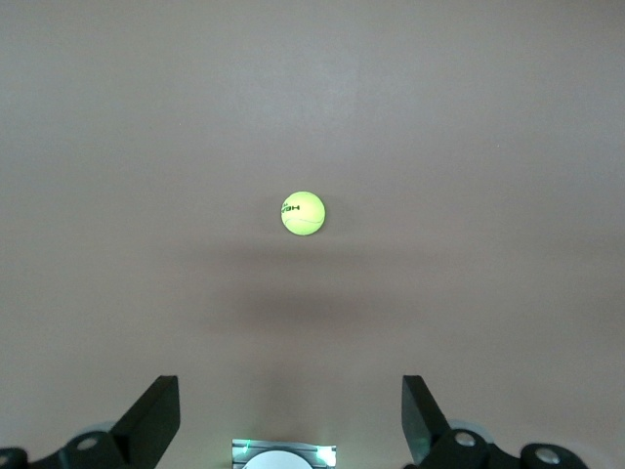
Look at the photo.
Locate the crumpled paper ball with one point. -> The camera can't see the crumpled paper ball from here.
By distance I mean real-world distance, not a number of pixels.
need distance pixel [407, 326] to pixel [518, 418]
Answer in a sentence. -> The segment joining pixel [407, 326] and pixel [518, 418] has a length of 10.7 inches.
